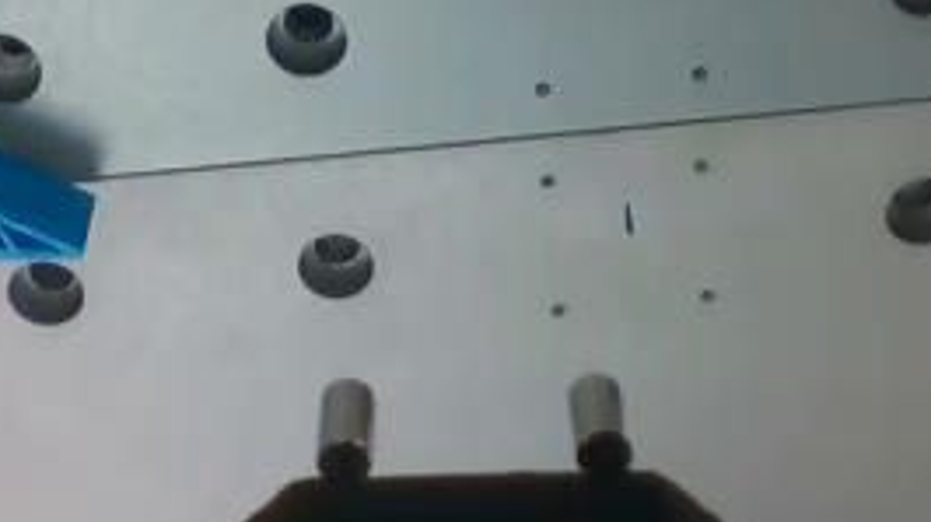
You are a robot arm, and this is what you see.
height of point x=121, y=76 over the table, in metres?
0.000 meters
